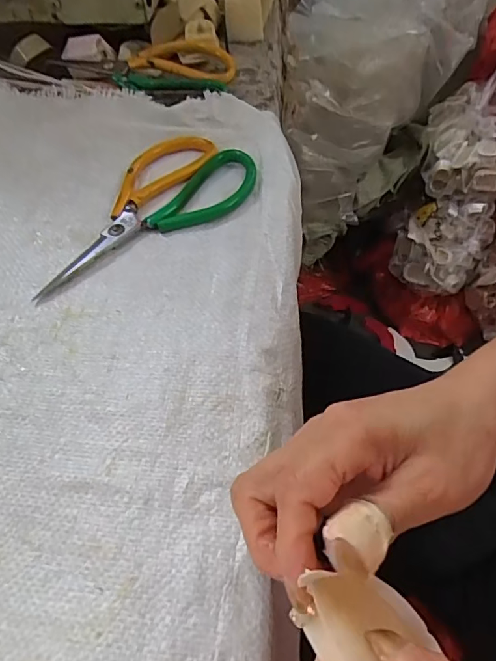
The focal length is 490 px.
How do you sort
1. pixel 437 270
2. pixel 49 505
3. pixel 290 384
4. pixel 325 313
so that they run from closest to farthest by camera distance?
pixel 49 505 < pixel 290 384 < pixel 437 270 < pixel 325 313

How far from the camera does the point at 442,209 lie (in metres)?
1.03

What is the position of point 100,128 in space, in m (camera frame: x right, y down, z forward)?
(-0.132, -0.181, 0.443)

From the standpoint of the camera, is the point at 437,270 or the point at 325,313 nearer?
the point at 437,270

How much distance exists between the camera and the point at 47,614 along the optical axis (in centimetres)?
23.1

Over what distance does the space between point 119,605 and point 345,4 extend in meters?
0.97

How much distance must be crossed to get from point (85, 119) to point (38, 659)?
16.28 inches

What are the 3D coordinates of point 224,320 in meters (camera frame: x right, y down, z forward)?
(-0.015, -0.007, 0.320)

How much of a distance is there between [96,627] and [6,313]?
207mm

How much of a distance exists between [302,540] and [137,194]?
294 mm

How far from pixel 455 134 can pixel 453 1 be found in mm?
301

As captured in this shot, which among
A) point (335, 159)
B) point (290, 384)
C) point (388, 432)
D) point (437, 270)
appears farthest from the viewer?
point (437, 270)

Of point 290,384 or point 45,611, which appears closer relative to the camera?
point 45,611

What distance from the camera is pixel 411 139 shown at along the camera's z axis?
104.4 centimetres

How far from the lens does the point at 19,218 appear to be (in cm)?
39.2

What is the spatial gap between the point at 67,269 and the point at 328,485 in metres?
0.26

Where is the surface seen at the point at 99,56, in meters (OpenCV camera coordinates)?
(-0.147, -0.272, 0.490)

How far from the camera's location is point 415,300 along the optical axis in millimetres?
1139

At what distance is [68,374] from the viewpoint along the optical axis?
0.30 meters

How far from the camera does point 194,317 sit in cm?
32.4

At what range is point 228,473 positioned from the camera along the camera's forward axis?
0.26 metres

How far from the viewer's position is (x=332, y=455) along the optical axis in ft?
0.60

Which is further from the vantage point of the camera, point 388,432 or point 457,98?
point 457,98
